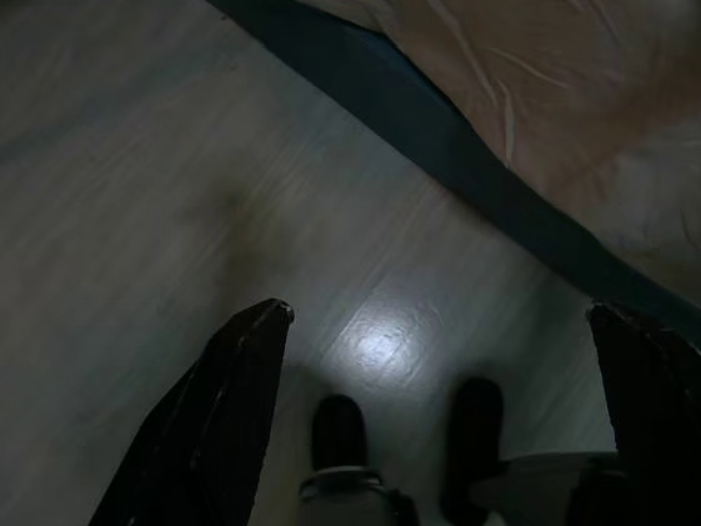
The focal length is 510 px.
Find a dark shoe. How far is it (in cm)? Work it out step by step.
Position in the image: (476, 416)
Edges: (446, 451), (497, 457)
Apparent size = √((497 − 446)² + (457 − 451)²) = 51 px
True size ≈ 6.3 cm
Depth = focal length × true size / apparent size = 510 × 6.3 / 51 = 63.0 cm
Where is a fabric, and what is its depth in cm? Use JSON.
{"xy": [634, 90], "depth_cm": 29.6}
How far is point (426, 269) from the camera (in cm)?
66.7
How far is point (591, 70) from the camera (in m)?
0.301
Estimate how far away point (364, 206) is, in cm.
66.4
